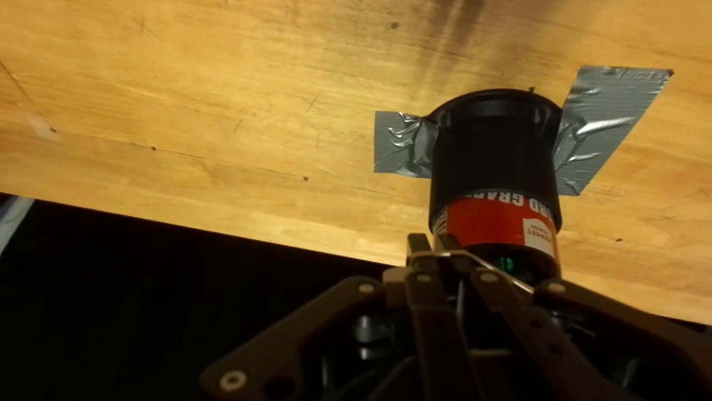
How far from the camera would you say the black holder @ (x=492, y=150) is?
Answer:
Approximately 9.7 inches
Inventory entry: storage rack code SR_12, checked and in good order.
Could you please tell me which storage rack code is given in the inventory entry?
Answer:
The storage rack code is SR_12.
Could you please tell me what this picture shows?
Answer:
A dark gripper reaches toward a black cylindrical item with a red-orange label, which sits on a wooden surface between pieces of silver tape.
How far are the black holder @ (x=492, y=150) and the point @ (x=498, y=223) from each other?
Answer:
Approximately 2.0 inches
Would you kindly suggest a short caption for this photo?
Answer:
Gripper at a taped black cylinder
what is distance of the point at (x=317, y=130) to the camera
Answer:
Approximately 12.2 inches
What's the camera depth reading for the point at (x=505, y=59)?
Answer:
Approximately 9.3 inches
